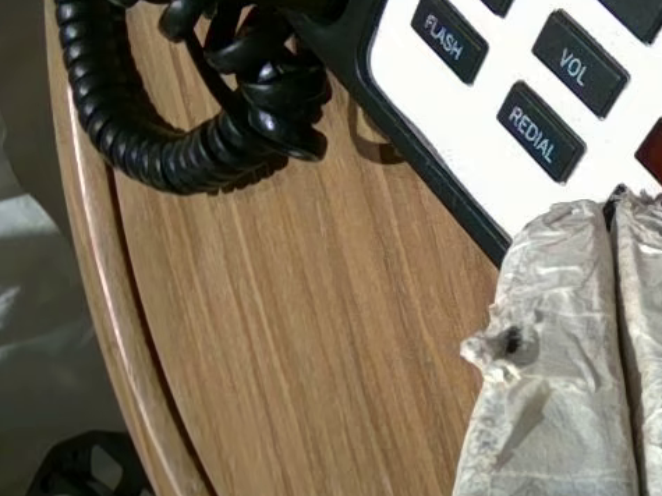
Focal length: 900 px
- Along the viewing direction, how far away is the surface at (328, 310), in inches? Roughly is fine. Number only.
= 9
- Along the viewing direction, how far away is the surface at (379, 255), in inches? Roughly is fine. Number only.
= 8
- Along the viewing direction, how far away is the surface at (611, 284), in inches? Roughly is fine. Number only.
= 4
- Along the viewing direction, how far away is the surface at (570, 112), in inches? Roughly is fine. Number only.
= 5
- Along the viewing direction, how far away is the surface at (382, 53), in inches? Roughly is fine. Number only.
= 6
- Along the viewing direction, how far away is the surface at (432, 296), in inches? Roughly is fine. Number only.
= 8
